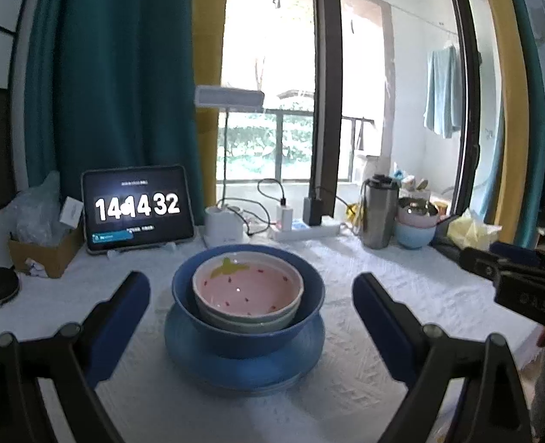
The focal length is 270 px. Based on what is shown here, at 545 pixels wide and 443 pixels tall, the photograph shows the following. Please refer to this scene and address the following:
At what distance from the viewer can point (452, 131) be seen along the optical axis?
5.066 feet

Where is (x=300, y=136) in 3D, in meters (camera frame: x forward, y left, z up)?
(2.212, -0.250, 0.734)

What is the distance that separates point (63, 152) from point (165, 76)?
310 mm

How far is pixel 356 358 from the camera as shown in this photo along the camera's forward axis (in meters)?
0.301

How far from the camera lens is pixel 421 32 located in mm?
1886

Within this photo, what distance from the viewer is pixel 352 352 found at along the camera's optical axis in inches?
12.29

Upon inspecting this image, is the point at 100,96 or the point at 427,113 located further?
the point at 427,113

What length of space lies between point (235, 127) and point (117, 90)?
1.693 metres

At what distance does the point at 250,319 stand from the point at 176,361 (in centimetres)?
9.9

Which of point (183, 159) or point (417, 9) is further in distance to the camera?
point (417, 9)

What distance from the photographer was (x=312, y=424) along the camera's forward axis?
0.212m

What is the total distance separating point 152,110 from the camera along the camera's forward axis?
50.8 cm

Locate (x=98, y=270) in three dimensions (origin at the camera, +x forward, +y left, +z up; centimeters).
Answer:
(41.7, 32.5, -9.9)

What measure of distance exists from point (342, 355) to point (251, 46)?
6.209 ft

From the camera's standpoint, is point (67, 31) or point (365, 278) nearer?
point (365, 278)

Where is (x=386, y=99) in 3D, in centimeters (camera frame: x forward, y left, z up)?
(216.1, -111.9, 113.2)

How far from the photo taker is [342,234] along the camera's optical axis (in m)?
0.683

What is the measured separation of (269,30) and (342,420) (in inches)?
81.08

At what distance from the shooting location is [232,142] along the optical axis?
2.132 meters

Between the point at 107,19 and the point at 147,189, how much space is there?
0.421 meters

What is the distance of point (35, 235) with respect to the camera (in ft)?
1.058

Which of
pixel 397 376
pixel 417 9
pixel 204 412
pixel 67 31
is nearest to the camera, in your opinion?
pixel 397 376

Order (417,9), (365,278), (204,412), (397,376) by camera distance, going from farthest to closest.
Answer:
(417,9)
(204,412)
(365,278)
(397,376)
